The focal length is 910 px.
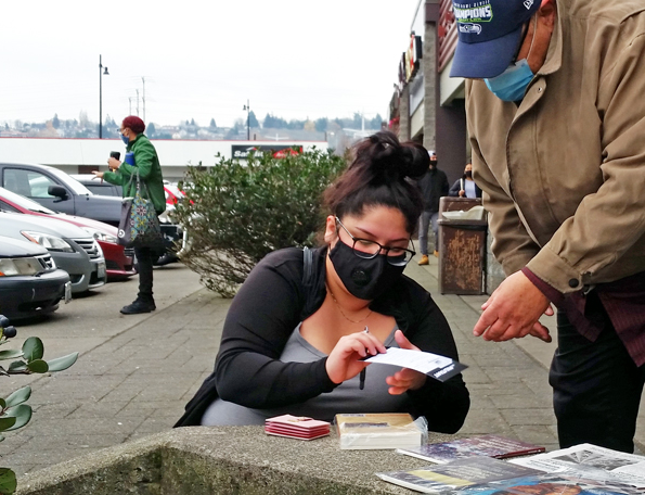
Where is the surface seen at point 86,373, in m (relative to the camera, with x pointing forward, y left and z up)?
(6.36, 1.63, -0.87)

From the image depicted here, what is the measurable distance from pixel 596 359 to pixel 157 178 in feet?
23.5

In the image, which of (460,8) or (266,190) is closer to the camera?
(460,8)

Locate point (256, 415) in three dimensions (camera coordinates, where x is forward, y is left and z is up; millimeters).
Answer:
(2973, 214, -542)

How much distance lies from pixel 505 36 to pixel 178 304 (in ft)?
26.4

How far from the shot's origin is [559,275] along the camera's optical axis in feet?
7.65

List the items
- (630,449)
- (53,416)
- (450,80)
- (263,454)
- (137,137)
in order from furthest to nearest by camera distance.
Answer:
(450,80) → (137,137) → (53,416) → (630,449) → (263,454)

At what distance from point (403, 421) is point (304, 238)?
24.3ft

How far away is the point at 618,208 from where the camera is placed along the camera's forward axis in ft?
7.42

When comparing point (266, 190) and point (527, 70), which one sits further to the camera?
point (266, 190)

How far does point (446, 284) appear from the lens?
34.4 feet

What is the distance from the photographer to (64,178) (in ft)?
46.9

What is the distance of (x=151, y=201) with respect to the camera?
30.7 ft

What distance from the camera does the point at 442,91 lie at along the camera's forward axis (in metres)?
19.2

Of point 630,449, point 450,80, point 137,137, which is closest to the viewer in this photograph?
point 630,449

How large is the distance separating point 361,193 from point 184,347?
459 centimetres

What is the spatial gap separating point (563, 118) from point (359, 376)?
3.78 feet

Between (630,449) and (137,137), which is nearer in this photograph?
(630,449)

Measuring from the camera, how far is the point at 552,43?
8.06ft

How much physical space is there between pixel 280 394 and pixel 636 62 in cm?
139

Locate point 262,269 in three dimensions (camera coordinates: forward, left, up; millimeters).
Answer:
(3080, 200, -75)

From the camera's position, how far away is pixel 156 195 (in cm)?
940

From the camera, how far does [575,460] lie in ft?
7.21
